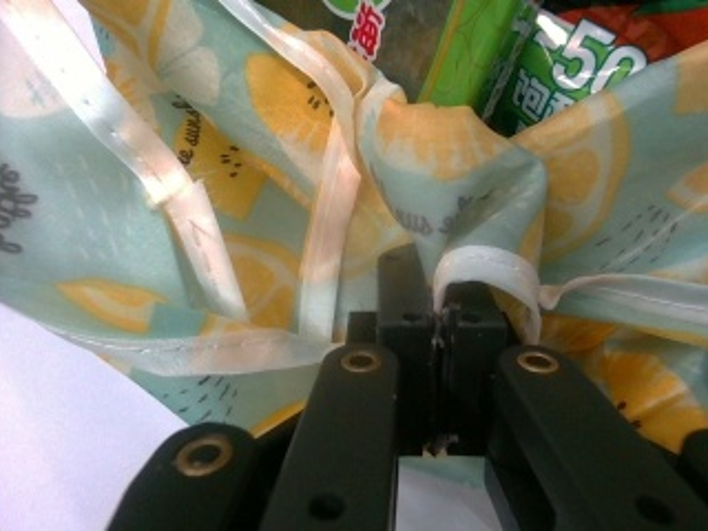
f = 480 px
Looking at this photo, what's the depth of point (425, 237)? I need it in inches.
3.7 in or so.
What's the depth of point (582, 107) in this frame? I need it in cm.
10.1 cm, roughly.
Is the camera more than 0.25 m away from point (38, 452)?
No
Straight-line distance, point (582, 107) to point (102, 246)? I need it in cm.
Estimated: 10.9 cm.
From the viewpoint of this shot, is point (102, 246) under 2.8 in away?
No
